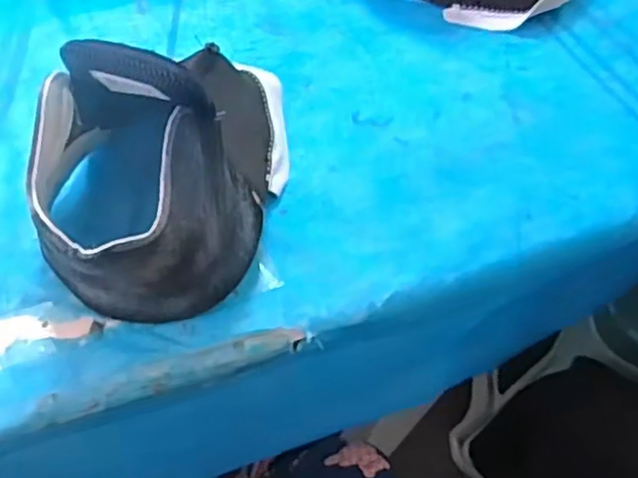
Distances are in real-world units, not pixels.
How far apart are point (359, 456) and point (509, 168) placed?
0.321 metres

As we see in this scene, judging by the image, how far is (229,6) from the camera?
72.3 cm

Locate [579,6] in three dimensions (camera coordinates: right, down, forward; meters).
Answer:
(0.268, -0.247, 0.803)

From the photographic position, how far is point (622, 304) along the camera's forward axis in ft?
3.231

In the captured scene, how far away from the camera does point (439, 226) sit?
0.594 metres

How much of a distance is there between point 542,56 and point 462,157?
0.171 metres

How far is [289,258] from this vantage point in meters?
0.547

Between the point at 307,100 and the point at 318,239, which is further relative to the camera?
the point at 307,100

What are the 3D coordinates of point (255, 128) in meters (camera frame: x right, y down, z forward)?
(-0.057, -0.093, 0.582)

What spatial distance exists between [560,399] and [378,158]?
400mm

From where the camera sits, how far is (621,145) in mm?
690

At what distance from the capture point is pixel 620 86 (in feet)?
2.410

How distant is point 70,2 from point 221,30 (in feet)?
0.538

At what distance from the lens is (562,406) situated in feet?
2.761

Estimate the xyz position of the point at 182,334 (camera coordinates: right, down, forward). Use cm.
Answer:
(-10.3, 7.1, 49.3)

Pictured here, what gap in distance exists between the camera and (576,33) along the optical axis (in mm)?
778

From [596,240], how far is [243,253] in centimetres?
31.7

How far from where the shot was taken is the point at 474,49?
2.410ft

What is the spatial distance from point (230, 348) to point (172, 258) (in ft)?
0.323
